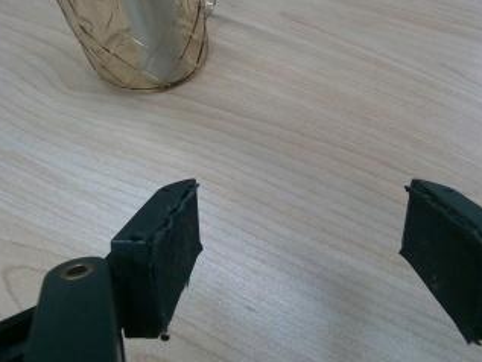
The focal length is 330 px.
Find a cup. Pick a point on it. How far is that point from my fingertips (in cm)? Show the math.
Where the fingertips would meet: pixel (299, 198), depth ≈ 11.2 cm
Cup: pixel (140, 34), depth ≈ 16.4 cm
Ahead = object depth - fingertip depth = 16.4 - 11.2 = 5.2 cm
Right of the fingertips ≈ -7.5 cm
Down from the fingertips ≈ -7.9 cm
Total distance = sqrt(ahead^2 + right^2 + down^2) = sqrt(5.2^2 + (-7.5)^2 + (-7.9)^2) = 12.1 cm
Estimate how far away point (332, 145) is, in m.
0.176
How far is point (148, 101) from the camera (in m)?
0.188
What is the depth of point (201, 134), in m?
0.177
